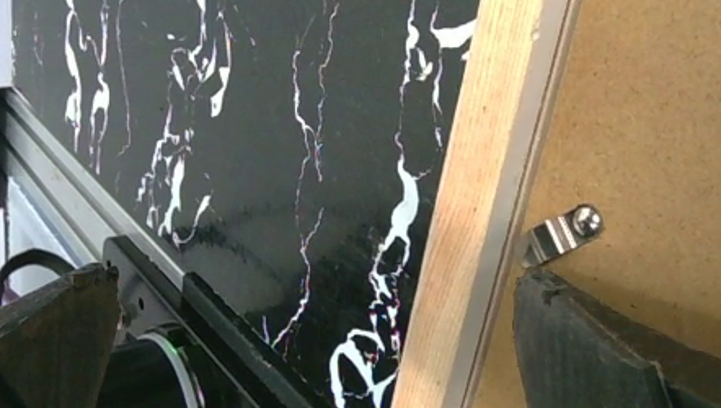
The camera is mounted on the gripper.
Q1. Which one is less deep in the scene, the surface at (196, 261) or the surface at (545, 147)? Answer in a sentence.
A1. The surface at (545, 147) is nearer the lens.

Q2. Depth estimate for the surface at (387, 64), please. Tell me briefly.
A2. Roughly 19.4 cm from the viewpoint.

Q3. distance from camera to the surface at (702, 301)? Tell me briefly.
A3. Approximately 12.7 cm.

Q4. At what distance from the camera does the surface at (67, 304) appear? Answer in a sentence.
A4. It's 12.1 cm away.

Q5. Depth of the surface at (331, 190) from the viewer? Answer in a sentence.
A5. I'd say 22.0 cm.

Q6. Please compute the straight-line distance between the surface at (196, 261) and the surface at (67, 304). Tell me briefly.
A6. roughly 17.7 cm

